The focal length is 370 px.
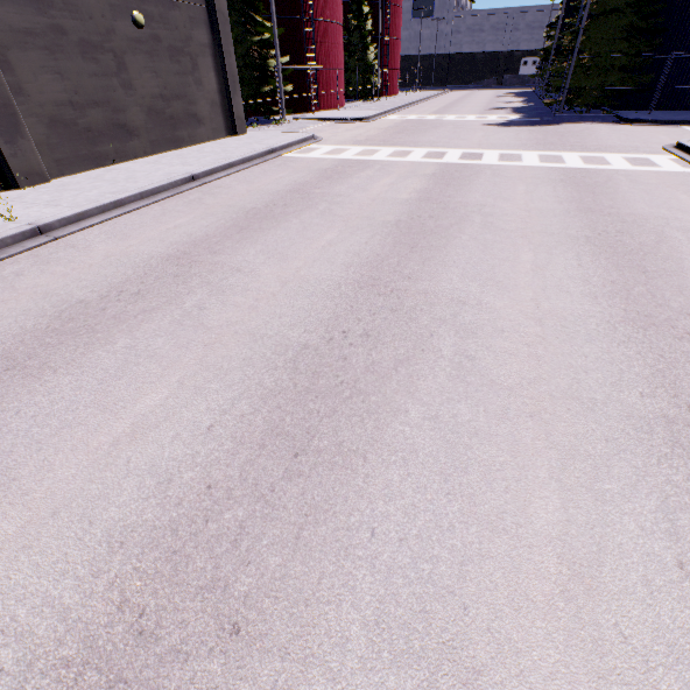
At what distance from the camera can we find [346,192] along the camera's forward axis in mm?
10403

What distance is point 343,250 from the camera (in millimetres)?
7054

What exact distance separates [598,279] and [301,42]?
106 feet

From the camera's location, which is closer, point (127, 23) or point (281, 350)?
point (281, 350)

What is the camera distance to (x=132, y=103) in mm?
13509

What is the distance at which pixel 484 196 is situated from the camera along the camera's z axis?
32.0ft

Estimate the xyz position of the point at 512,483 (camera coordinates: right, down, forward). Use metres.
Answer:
(1.35, 1.11, 3.01)

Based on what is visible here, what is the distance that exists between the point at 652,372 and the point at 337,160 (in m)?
13.3

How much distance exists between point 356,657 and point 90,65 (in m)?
16.7

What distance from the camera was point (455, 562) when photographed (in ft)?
8.36

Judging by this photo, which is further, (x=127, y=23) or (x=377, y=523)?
(x=127, y=23)

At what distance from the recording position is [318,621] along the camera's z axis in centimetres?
230

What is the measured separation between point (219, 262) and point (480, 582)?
6.12 metres

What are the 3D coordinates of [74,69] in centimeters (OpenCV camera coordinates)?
(-841, -857, 1152)

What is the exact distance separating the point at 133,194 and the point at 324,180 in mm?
5440

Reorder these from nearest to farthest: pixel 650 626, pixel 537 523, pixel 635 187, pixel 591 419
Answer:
pixel 650 626, pixel 537 523, pixel 591 419, pixel 635 187

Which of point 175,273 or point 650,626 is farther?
point 175,273

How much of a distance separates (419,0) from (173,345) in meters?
87.1

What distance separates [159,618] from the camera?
2.34 meters

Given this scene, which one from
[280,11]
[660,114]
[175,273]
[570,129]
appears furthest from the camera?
[280,11]

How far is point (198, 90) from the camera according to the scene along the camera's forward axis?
1626cm

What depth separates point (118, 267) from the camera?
668cm

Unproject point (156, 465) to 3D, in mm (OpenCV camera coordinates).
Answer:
(-1629, 1040, 3254)
